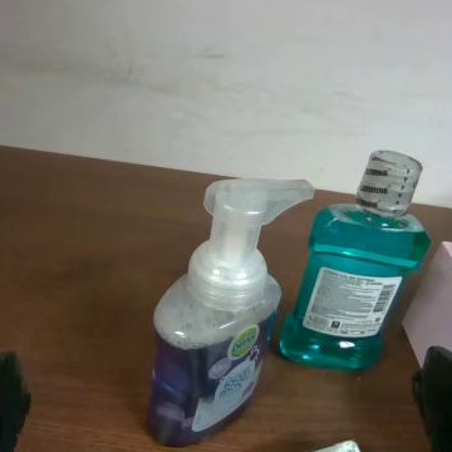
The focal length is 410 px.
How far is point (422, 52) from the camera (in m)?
0.525
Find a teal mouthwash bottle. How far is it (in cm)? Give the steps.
Position in the image: (368, 240)
Opposite edges: (309, 246), (407, 274)
Apparent size = √((407 - 309)² + (274 - 246)²) = 102 px
True size ≈ 6.8 cm
Depth = focal length × true size / apparent size = 410 × 6.8 / 102 = 27.3 cm
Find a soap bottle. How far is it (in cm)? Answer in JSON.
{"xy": [215, 318], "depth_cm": 20.5}
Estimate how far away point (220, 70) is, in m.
0.548
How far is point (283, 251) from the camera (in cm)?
46.6
